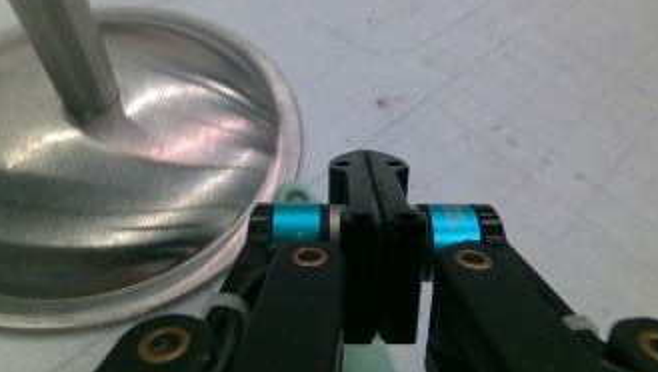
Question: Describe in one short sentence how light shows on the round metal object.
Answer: The brushed metal shows soft, streaky bright reflections and darker bands.

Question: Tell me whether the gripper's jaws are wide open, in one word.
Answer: No

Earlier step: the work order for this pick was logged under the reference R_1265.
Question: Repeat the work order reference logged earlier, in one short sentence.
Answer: The work order reference logged earlier is R_1265.

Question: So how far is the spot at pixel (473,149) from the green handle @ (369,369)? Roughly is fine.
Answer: 10 centimetres

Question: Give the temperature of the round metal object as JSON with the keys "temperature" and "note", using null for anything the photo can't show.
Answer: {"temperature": null, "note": "The temperature can't be told from the photo."}

